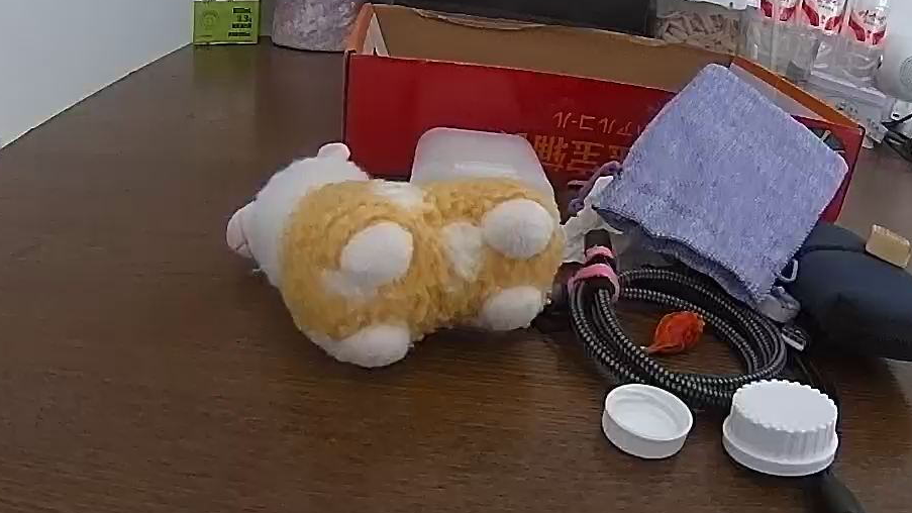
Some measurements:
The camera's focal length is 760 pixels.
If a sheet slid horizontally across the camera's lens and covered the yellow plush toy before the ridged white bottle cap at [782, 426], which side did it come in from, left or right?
left
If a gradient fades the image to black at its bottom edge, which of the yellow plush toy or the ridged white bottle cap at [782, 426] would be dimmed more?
the ridged white bottle cap
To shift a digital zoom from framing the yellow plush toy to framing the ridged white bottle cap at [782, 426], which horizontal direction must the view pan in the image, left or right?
right
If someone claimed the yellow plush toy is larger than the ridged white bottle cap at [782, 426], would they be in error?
no
